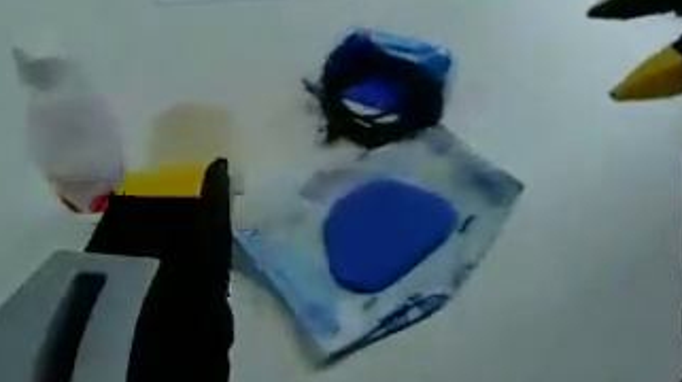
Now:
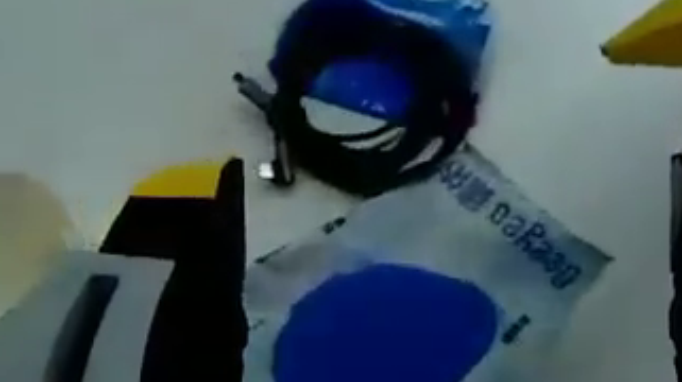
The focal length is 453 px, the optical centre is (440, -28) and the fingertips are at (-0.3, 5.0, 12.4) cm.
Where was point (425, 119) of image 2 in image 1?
[412, 111]
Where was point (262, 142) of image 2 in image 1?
[315, 119]
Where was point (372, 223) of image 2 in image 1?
[380, 159]
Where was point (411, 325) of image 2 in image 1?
[403, 214]
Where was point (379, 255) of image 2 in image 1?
[385, 175]
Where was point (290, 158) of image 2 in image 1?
[332, 127]
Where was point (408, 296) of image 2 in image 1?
[402, 199]
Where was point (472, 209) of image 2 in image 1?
[439, 155]
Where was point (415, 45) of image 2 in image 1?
[405, 71]
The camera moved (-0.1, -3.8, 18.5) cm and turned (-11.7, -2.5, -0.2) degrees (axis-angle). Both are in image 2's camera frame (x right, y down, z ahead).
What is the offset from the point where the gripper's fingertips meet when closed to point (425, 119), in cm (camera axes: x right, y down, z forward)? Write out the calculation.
Match in image 1: (412, 111)
Lens distortion: small
Without the rotation = (412, 111) rotated by (11.7, 2.5, 0.2) degrees = (432, 14)
Parallax in y = 14 − 119 = -105 px
Pixels from centre = 14 − (-28) = 42 px
Depth = (focal length × move down − pixels from centre × move ahead) ÷ parallax = (453 × (-3.8) − 42 × 18.5) ÷ (-105) = (-1721.4 − 777) ÷ (-105) = -2498.4 ÷ (-105) = 23.8 cm
Right of the camera ≈ -0.8 cm
Down from the camera ≈ 8.1 cm
Offset = (right, down, depth) − fingertips = (-0.8, 8.1, 23.8) − (-0.3, 5.0, 12.4) = (-0.5, 3.1, 11.4) cm
Would the fingertips close on that exact spot? no
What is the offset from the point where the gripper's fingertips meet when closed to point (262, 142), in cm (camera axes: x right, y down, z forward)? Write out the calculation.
Match in image 1: (315, 119)
Lens distortion: large, but it has little effect on this depth
Without the rotation = (315, 119) rotated by (11.7, 2.5, 0.2) degrees = (341, 20)
Parallax in y = 20 − 142 = -122 px
Pixels from centre = 20 − (-28) = 48 px
Depth = (focal length × move down − pixels from centre × move ahead) ÷ parallax = (453 × (-3.8) − 48 × 18.5) ÷ (-122) = (-1721.4 − 888) ÷ (-122) = -2609.4 ÷ (-122) = 21.4 cm
Right of the camera ≈ -9.4 cm
Down from the camera ≈ 9.0 cm
Offset = (right, down, depth) − fingertips = (-9.4, 9.0, 21.4) − (-0.3, 5.0, 12.4) = (-9.1, 4.0, 9.0) cm
Would the fingertips close on that exact spot? no
